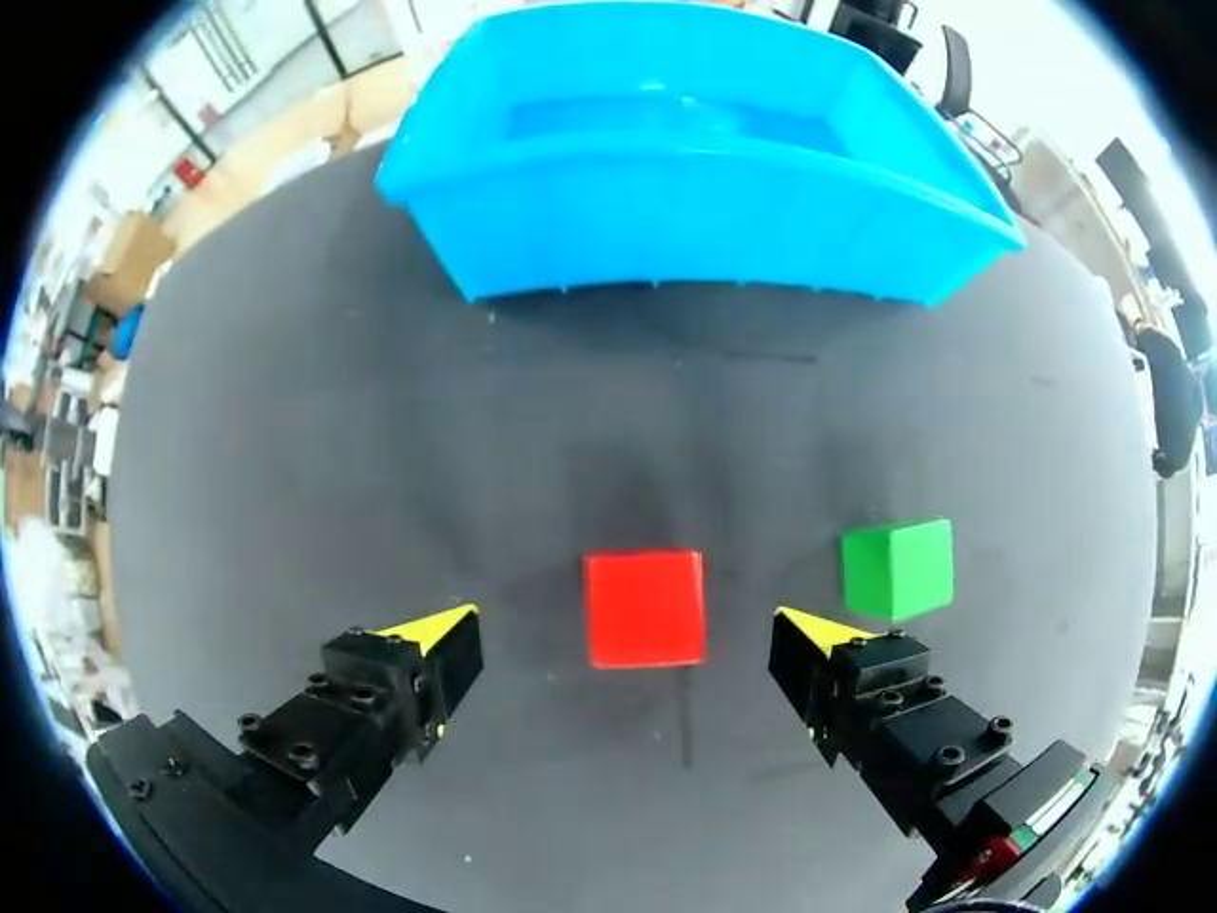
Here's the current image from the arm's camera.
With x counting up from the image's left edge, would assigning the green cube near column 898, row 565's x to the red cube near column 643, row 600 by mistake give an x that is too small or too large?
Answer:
too large
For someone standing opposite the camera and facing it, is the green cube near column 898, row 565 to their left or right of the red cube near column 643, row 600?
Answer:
left
